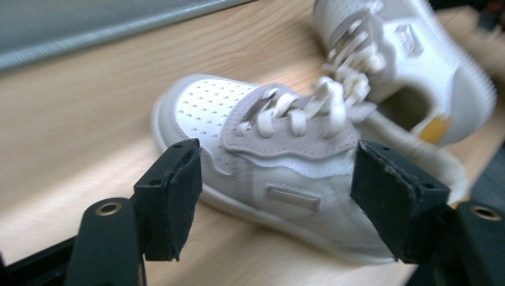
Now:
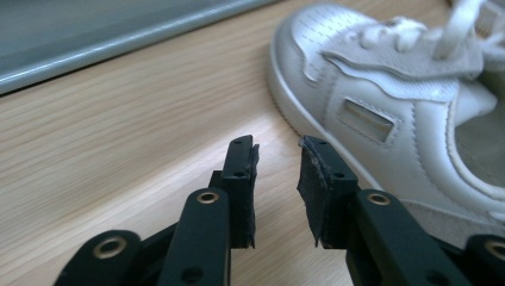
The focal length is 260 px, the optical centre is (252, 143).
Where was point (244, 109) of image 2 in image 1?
[138, 132]
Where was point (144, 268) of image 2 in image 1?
on the gripper
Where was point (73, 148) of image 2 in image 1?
out of view
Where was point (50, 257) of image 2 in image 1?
out of view
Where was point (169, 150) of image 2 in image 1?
[61, 177]
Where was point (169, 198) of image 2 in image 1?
[58, 223]
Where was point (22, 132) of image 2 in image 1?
out of view
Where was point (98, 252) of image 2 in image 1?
on the gripper
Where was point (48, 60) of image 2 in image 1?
out of view
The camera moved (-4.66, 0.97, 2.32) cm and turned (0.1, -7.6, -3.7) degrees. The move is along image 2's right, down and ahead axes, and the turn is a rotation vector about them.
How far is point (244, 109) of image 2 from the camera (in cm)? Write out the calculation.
Match in image 1: (138, 132)
Lens distortion: small
Corrected for the turn = (138, 132) rotated by (-0.1, 7.6, 3.7) degrees = (178, 127)
Parallax in x = 178 - 244 = -66 px
Pixels from centre = 178 - 252 = -74 px
Depth = (focal length * move right - pixels from centre * move ahead) / parallax = (260 * (-4.66) - (-74) * 2.32) / (-66) = (-1211.6 - (-171.68)) / (-66) = -1039.92 / (-66) = 15.8 cm
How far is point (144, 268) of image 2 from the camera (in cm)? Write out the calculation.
Match in image 1: it moves with the camera, so can't triangulate
Depth by eye ~ 6.0 cm
